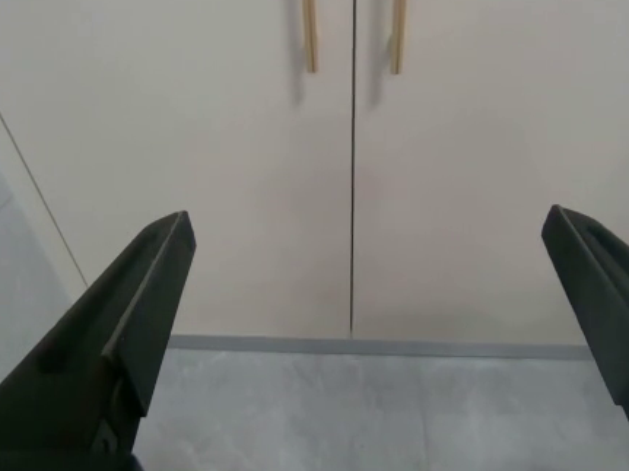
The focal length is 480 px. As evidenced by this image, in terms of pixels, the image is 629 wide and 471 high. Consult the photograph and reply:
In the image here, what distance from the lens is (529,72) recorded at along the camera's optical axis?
1.542ft

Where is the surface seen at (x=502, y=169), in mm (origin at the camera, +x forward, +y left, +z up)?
(543, -218, 76)

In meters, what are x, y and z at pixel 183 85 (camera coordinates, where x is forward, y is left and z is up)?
(0.501, 0.138, 0.157)

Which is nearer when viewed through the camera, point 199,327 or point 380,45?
point 380,45

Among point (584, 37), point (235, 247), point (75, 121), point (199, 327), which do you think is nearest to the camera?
point (584, 37)

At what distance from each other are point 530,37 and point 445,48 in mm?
81

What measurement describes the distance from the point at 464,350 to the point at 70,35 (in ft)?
2.43

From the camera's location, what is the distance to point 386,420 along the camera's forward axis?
76.0cm

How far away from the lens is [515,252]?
621 mm

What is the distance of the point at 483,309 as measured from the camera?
69.6 centimetres

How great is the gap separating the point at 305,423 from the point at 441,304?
29.6 cm

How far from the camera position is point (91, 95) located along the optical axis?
0.51m

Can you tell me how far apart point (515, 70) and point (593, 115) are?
0.11 m

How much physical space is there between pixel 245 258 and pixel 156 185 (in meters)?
0.15

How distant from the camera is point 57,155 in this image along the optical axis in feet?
1.84

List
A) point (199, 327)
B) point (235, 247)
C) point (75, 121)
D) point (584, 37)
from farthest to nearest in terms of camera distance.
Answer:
point (199, 327) > point (235, 247) > point (75, 121) > point (584, 37)

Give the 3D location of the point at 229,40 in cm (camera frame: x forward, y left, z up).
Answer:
(46.8, 8.3, 19.1)

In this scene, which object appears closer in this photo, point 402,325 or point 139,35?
point 139,35

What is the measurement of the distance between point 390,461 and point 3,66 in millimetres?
714

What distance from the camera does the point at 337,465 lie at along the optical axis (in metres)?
0.71

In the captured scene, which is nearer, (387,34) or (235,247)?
(387,34)

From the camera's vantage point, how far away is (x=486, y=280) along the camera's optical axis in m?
0.66

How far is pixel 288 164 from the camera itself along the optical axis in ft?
1.82
